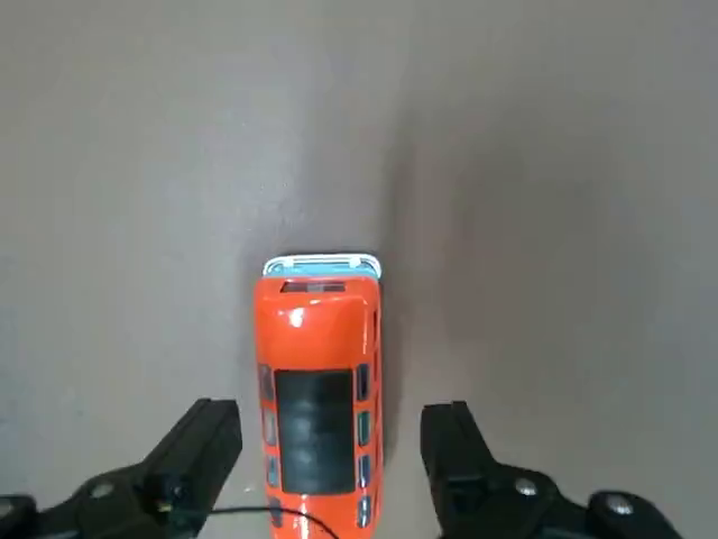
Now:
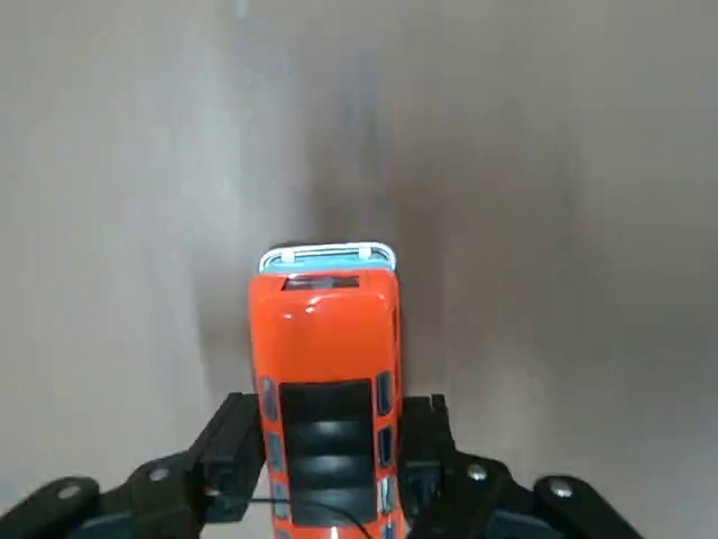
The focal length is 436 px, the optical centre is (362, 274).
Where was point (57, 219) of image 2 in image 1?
out of view
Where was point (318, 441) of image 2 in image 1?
moved
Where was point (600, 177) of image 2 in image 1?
out of view
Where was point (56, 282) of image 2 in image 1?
out of view
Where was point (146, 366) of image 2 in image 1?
out of view
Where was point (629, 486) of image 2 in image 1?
out of view
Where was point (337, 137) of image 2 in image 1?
out of view
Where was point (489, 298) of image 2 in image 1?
out of view
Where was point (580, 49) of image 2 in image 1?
out of view
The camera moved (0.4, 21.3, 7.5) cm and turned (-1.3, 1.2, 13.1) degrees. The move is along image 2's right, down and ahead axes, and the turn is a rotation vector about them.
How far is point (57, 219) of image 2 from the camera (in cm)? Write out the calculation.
Match in image 1: out of view, so can't triangulate
Depth ≈ 16.2 cm
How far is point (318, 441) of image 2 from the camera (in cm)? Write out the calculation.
Match in image 1: it moved, so can't triangulate
Depth ≈ 12.5 cm
